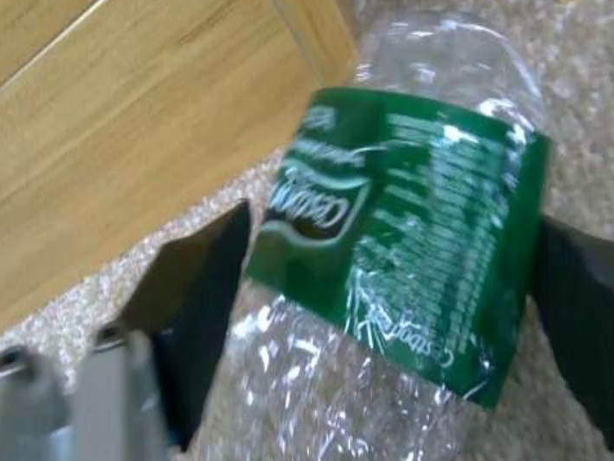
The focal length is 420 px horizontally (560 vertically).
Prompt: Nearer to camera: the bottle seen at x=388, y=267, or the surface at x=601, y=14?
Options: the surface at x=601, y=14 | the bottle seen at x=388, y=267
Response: the bottle seen at x=388, y=267

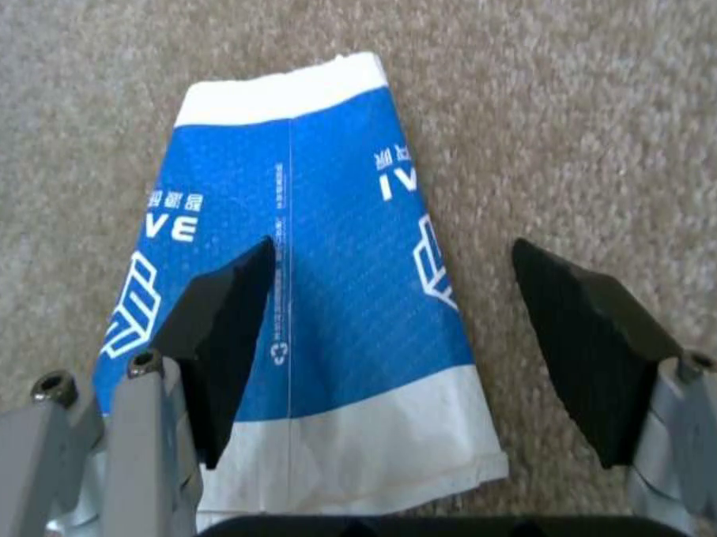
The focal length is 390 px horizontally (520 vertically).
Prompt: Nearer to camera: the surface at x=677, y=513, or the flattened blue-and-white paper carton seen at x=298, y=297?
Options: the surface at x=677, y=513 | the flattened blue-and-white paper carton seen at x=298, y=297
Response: the surface at x=677, y=513

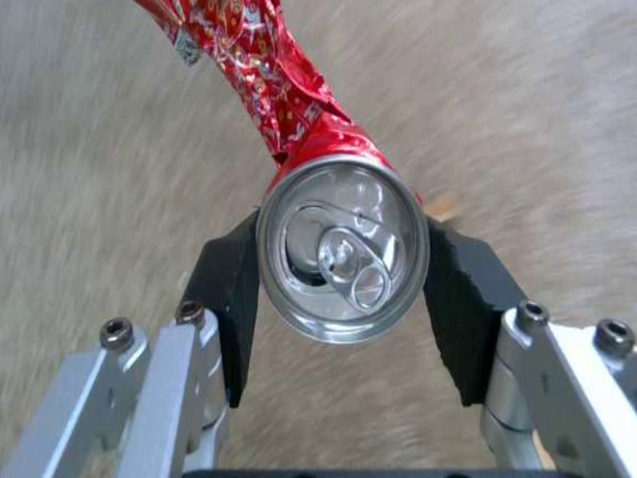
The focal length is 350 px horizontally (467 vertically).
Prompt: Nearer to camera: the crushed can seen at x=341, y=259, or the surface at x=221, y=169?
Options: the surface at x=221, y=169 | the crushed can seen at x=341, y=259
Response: the crushed can seen at x=341, y=259

